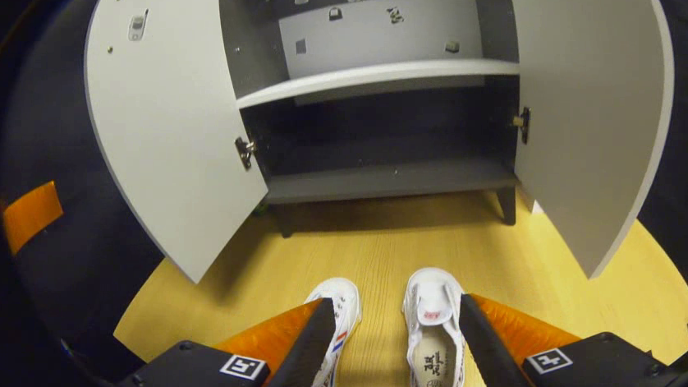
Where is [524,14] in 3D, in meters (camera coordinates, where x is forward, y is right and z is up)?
(0.195, 0.214, 0.262)

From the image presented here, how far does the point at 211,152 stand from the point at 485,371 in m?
0.40

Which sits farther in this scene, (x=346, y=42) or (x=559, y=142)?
(x=346, y=42)

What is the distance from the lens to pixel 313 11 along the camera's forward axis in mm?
497

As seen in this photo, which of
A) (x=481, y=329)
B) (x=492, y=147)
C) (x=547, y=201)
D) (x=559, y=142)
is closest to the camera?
(x=481, y=329)

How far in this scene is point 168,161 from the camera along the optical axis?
0.27m

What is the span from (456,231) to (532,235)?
0.15m

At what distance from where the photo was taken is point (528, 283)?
31.6 cm

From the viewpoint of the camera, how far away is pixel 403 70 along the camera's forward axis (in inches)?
12.85

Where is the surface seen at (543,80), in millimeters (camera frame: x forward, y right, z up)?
(214, 229, 154)

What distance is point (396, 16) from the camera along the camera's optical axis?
18.53 inches

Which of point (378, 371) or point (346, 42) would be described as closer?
point (378, 371)

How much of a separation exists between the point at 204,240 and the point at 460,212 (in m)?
0.47

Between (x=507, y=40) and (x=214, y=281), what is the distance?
75.2cm

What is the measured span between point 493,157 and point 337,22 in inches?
19.82

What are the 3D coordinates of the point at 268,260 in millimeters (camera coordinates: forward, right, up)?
(495, -153, -149)

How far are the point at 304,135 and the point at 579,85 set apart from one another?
25.08 inches

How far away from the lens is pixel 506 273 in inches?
13.70

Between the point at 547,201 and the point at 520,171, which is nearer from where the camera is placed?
the point at 547,201

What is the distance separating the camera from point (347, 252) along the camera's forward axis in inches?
18.90

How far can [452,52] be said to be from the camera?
1.625ft

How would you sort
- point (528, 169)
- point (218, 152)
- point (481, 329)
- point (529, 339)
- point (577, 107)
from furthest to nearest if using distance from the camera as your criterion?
point (218, 152) → point (528, 169) → point (577, 107) → point (481, 329) → point (529, 339)

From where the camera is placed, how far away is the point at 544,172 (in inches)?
10.26
